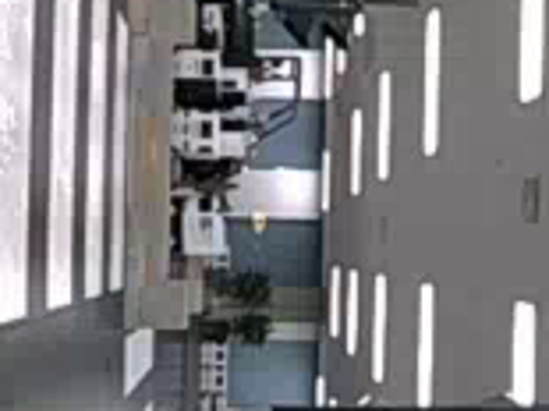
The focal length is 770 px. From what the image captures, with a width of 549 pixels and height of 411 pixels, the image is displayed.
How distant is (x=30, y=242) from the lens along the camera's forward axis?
377.5 cm

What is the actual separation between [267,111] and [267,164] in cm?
85.3

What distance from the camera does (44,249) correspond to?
4.016 meters

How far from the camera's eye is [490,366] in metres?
4.922

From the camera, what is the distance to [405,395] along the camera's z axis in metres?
7.158

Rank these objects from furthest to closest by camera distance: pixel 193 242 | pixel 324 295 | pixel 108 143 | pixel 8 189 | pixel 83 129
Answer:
pixel 324 295 → pixel 193 242 → pixel 108 143 → pixel 83 129 → pixel 8 189

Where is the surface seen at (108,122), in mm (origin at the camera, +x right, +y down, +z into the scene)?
(-1251, -618, 5778)

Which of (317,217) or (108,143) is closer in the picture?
(108,143)

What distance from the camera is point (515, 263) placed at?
4595mm

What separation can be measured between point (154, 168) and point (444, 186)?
8.813 ft

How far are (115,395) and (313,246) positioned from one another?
6681mm

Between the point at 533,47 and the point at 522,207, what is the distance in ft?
3.013

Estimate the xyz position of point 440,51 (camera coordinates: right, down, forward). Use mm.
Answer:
(1415, -1306, 6670)

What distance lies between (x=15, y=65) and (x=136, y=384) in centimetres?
455.0

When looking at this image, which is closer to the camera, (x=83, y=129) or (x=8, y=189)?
(x=8, y=189)

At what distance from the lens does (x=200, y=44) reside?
30.922ft

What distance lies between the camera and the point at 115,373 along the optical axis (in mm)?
6163

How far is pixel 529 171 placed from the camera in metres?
4.472

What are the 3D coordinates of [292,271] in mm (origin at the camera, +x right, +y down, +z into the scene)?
(282, 1085, 12502)

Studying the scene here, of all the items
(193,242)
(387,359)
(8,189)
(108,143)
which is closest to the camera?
(8,189)

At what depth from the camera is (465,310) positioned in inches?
216.95

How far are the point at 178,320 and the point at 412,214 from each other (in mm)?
2502

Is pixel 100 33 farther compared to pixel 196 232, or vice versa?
pixel 196 232
